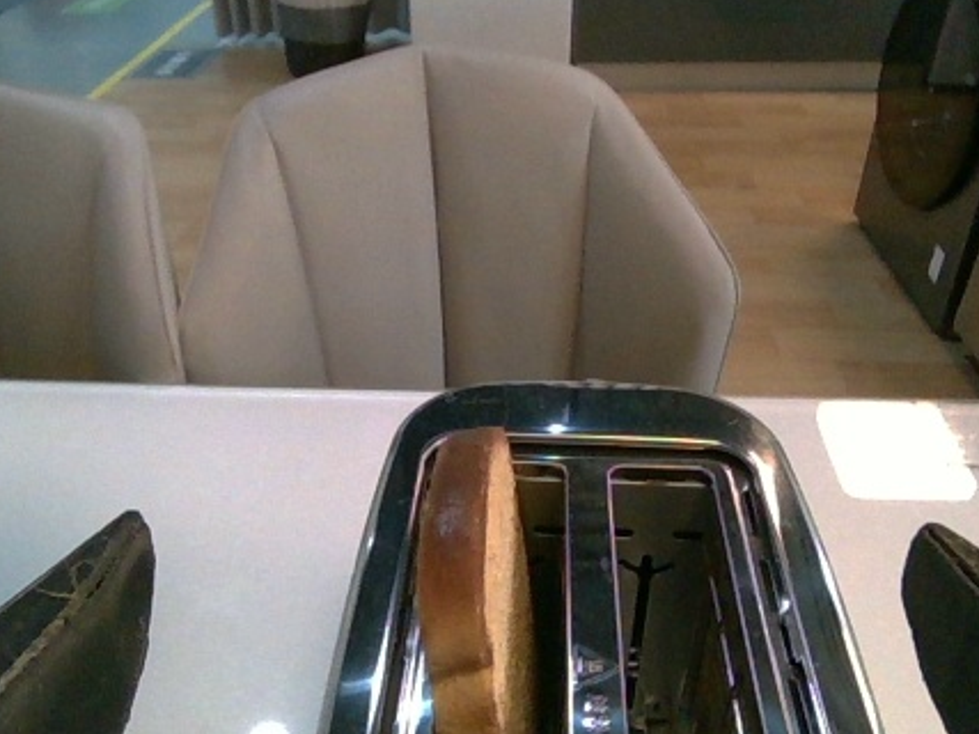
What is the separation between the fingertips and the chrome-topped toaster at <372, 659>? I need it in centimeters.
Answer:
Distance is 18.3 cm.
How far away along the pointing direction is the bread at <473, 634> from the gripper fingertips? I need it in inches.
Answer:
3.5 in forward.
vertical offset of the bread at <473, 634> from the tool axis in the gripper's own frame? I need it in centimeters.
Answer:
The TCP, moving up or down in the gripper's frame to center on the bread at <473, 634>, needs to go 11.2 cm down.
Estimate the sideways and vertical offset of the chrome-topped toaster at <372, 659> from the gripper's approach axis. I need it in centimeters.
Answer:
It's 3.1 cm left and 14.4 cm down in the gripper's frame.
